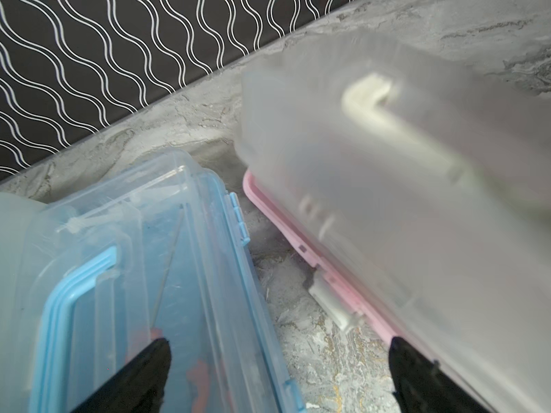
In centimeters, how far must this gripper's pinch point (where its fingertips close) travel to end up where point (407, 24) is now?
40.8

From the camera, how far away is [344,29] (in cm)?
34.8

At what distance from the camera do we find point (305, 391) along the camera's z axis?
20.9 centimetres

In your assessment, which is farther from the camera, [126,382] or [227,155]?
[227,155]

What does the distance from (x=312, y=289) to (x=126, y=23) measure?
44.3cm

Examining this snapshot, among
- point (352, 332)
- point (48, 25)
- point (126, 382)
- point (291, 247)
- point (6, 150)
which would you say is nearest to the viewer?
point (126, 382)

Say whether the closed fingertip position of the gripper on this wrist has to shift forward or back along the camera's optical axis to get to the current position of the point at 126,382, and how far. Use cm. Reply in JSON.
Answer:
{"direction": "back", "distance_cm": 2.5}

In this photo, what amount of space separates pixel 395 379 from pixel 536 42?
40.3 centimetres

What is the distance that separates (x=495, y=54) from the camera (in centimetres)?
26.9

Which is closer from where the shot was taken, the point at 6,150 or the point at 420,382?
the point at 420,382

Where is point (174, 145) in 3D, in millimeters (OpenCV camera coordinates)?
(-152, -88, 351)

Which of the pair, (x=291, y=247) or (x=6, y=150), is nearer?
(x=291, y=247)

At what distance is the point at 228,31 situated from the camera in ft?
1.314

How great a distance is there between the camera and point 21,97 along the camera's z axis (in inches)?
14.18

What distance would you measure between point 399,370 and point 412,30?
39.5 cm

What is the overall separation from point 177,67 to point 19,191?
0.319 metres

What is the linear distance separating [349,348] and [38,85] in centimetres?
54.5

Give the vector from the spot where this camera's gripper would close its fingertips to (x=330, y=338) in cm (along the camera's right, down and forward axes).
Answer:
(4.9, 6.7, 12.0)

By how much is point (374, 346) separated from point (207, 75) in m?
0.456

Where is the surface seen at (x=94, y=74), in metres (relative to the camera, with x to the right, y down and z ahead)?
(-0.296, -0.203, 0.376)

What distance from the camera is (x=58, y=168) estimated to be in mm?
386

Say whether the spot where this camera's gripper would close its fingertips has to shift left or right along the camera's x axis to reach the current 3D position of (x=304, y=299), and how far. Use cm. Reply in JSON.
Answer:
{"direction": "right", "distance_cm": 2.7}

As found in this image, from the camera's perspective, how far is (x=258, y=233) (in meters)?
0.261

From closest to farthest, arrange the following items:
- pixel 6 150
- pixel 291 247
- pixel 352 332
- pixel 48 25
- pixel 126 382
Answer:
1. pixel 126 382
2. pixel 352 332
3. pixel 291 247
4. pixel 48 25
5. pixel 6 150

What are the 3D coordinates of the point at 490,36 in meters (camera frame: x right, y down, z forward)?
(0.275, -0.203, 0.279)

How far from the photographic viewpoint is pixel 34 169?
39.6cm

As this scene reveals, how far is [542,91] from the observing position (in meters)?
0.244
